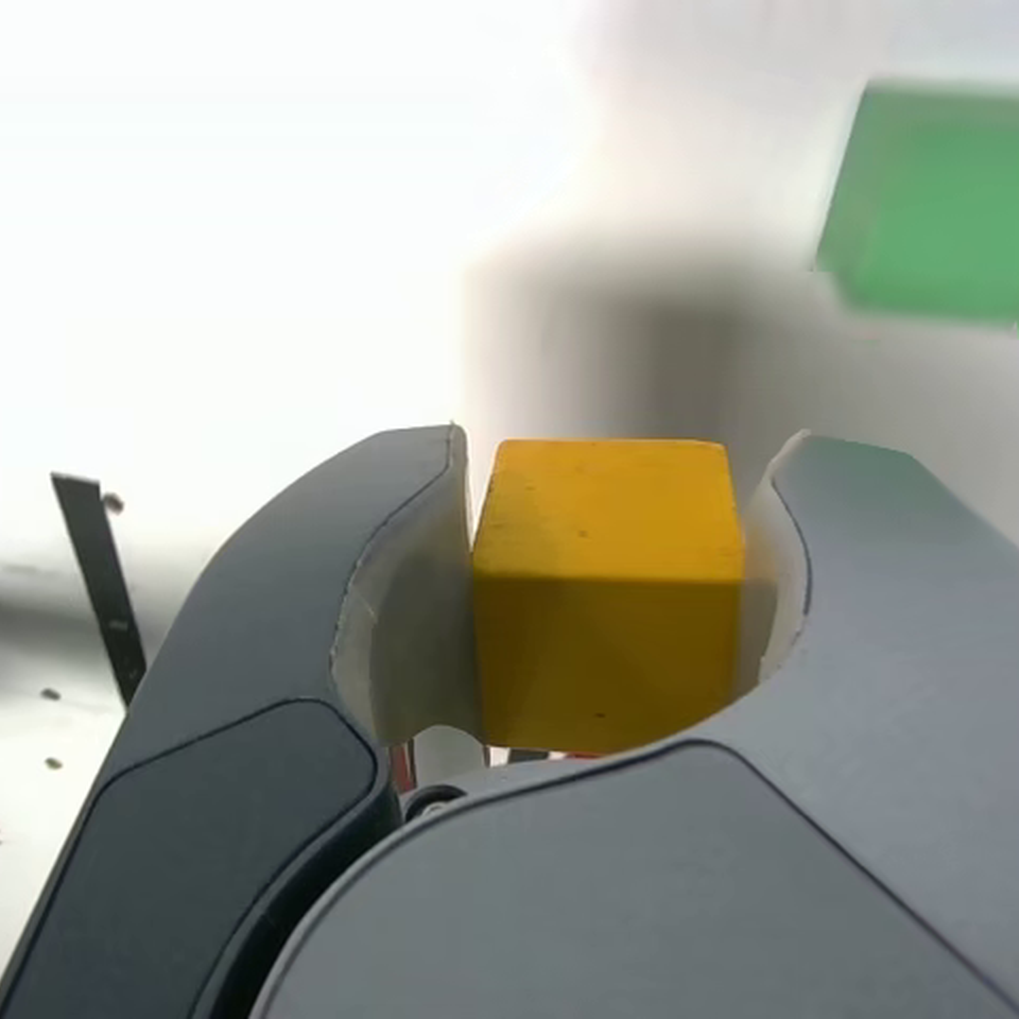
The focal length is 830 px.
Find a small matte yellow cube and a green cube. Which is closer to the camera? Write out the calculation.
Small matte yellow cube: at (597, 667), depth ≈ 11.5 cm
Green cube: at (966, 196), depth ≈ 16.4 cm
Depths: 11.5 < 16.4
Closer to the camera: small matte yellow cube
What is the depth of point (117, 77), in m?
0.220
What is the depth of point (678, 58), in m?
0.194
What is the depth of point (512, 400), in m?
0.260
